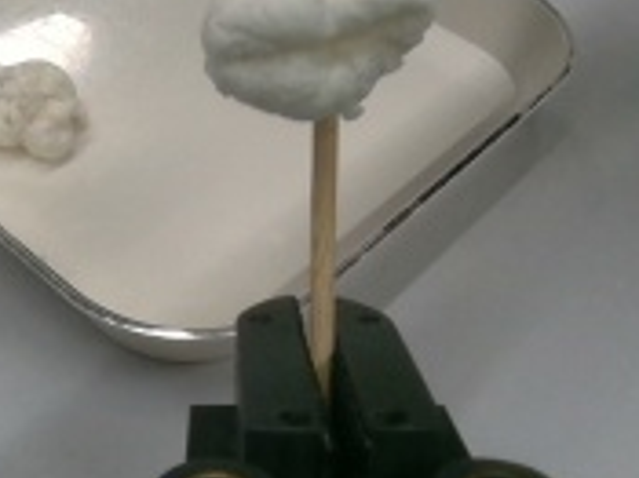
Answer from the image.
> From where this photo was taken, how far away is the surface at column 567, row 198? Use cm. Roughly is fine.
20 cm
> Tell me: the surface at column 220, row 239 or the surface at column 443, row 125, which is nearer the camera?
the surface at column 220, row 239
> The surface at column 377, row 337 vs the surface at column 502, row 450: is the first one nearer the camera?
yes
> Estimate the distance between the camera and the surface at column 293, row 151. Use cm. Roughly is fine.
19 cm
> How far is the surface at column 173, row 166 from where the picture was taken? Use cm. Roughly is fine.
18 cm
